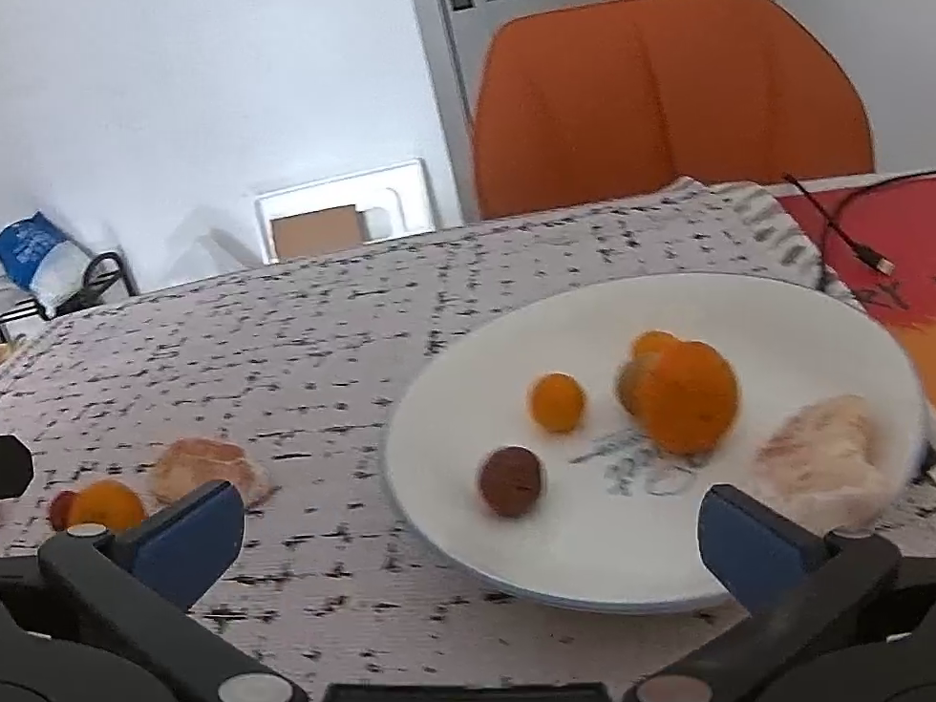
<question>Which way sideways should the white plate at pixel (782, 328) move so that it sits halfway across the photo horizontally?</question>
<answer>left</answer>
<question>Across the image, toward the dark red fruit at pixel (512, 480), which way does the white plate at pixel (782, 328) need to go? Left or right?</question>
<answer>left</answer>
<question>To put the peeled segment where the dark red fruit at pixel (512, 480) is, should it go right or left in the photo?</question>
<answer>left</answer>
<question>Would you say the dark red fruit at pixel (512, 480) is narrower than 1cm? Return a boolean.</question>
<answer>false</answer>
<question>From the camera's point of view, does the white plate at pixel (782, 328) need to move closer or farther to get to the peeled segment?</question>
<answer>closer</answer>
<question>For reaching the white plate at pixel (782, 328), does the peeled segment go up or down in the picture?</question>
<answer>up</answer>
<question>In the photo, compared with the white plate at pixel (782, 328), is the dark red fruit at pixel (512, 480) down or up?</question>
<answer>down</answer>
